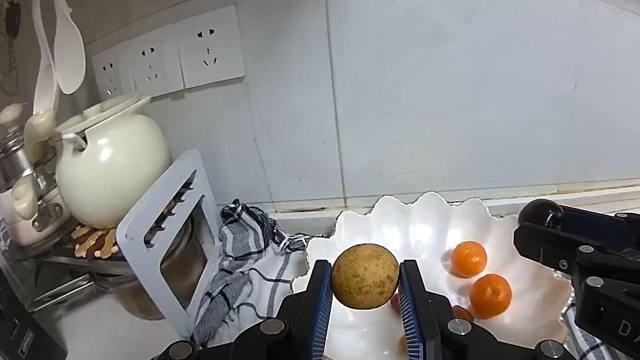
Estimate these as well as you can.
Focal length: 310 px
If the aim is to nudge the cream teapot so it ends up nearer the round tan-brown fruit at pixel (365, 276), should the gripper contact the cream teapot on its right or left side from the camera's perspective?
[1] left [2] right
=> 1
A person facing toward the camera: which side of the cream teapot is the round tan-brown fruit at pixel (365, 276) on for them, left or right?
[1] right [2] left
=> 2
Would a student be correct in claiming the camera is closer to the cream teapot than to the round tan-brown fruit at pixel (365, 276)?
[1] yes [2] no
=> 2
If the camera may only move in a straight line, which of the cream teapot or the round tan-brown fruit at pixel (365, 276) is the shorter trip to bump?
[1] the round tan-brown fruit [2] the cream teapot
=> 1
